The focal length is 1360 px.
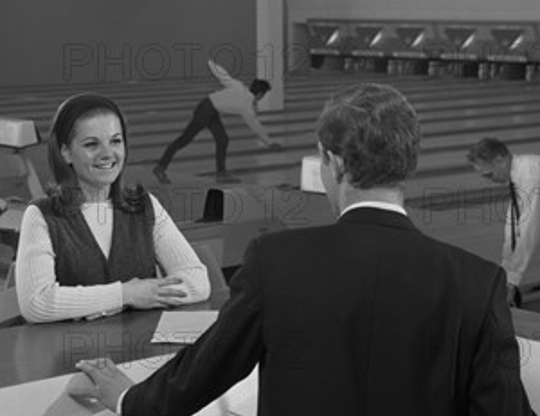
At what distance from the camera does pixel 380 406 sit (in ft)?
6.47

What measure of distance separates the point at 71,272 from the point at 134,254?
16 centimetres

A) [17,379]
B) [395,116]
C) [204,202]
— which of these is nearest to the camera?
[395,116]

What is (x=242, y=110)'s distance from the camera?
11.6 metres

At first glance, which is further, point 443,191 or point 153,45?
point 153,45

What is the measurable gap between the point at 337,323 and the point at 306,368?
8cm

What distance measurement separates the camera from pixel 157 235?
3.08 meters

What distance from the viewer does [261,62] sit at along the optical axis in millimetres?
16970

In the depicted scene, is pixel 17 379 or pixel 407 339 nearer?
pixel 407 339

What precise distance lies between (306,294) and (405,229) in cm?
17

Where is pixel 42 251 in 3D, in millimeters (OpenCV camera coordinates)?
(-487, 92, 2896)

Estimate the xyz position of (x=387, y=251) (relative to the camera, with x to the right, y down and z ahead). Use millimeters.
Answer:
(170, 62, 1962)

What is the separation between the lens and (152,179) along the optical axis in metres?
9.83

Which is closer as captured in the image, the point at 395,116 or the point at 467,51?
the point at 395,116

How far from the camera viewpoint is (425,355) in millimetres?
1953

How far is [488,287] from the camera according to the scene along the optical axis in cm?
195

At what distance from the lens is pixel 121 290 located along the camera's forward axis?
2.87m

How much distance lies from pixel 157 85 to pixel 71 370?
21840 mm

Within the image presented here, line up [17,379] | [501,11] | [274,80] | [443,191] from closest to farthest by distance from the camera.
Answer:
1. [17,379]
2. [443,191]
3. [274,80]
4. [501,11]

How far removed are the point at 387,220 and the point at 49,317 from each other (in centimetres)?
108

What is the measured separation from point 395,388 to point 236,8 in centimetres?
2477

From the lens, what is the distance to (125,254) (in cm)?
303

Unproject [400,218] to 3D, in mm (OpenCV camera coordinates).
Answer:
(190, 16, 1986)
